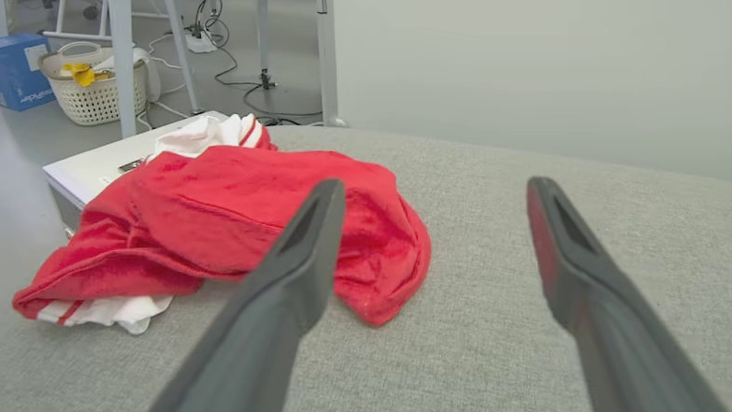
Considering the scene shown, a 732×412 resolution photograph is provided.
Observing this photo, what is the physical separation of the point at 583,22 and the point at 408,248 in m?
0.434

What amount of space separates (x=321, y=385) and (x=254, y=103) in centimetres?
121.7

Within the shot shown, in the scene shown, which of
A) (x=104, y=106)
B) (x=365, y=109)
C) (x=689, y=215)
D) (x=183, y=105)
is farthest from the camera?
(x=183, y=105)

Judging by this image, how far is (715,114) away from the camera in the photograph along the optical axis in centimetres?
51.8

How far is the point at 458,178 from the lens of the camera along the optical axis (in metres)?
0.373

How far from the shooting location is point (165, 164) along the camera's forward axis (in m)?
0.274

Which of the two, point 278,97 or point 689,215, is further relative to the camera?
point 278,97

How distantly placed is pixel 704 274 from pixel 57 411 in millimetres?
364

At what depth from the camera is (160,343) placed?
257 millimetres

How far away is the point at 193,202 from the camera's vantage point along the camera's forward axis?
0.831ft

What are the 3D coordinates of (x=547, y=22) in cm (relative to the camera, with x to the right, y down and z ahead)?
(22.9, -23.3, 53.9)

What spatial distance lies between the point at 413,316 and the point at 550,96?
0.451 meters

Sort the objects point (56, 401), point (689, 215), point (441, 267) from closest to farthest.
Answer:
point (56, 401) < point (441, 267) < point (689, 215)

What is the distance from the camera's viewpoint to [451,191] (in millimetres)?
358

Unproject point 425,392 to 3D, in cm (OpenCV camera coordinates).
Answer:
(2.9, 8.9, 22.3)

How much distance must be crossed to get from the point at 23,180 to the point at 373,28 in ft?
2.881

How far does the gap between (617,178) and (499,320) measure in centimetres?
20.8

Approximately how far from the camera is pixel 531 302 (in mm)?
261

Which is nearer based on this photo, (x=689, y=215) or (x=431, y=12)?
(x=689, y=215)

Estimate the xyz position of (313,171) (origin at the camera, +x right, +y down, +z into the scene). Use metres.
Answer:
(-0.032, -0.022, 0.281)

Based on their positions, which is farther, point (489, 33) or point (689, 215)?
point (489, 33)

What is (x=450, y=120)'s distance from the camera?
66.6cm

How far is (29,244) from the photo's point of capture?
0.884 meters
